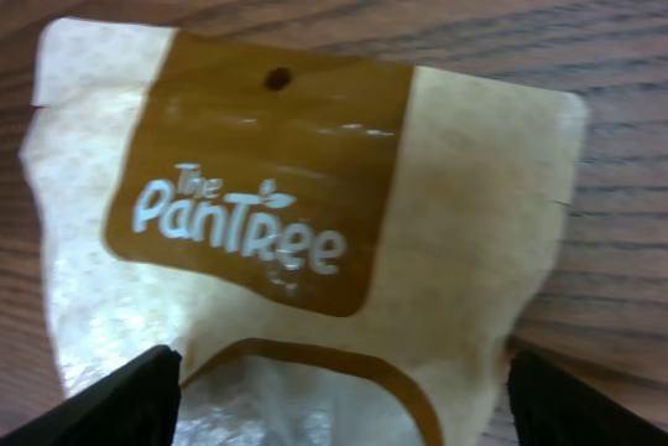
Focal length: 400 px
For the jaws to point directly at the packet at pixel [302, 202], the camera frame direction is up.
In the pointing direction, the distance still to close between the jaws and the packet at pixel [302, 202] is 0.019 m.
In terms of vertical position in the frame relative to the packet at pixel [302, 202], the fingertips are further down.
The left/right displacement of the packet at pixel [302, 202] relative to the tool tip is 0.012 m left.
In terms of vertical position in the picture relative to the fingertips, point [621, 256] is further up.
